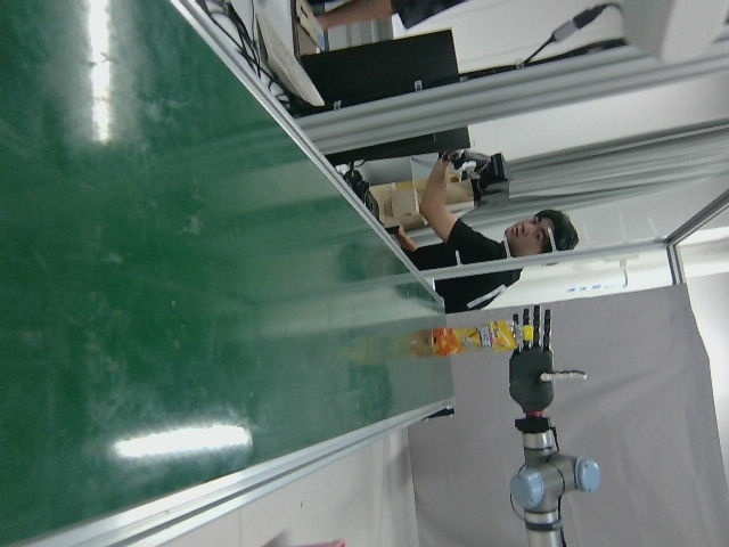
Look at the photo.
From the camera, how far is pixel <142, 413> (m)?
0.214 m
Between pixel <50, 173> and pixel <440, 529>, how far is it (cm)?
175.3 cm
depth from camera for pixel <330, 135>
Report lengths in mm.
744 mm
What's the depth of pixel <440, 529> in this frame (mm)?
1675 mm
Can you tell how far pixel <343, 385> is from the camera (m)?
0.493 m
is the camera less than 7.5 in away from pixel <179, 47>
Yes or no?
no
